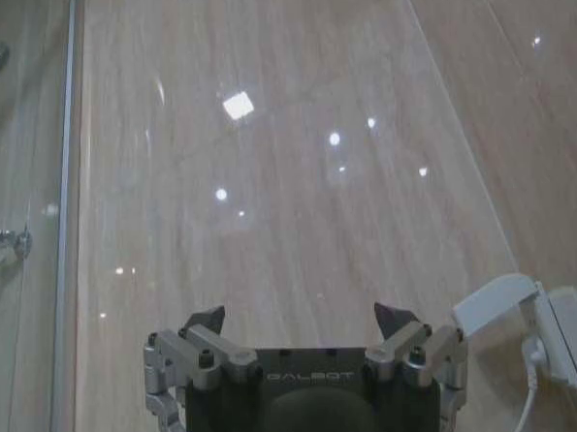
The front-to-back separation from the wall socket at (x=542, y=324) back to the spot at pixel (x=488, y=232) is eleven centimetres.
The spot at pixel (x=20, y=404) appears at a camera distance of seventy-six centimetres.
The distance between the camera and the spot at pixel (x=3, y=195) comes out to one hundred five centimetres.
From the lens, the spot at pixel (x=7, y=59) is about one hundred twenty-four centimetres away.
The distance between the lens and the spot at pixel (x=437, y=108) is sixty-seven centimetres.
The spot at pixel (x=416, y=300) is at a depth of fifty-seven centimetres.
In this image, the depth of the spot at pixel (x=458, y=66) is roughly sixty-seven centimetres.
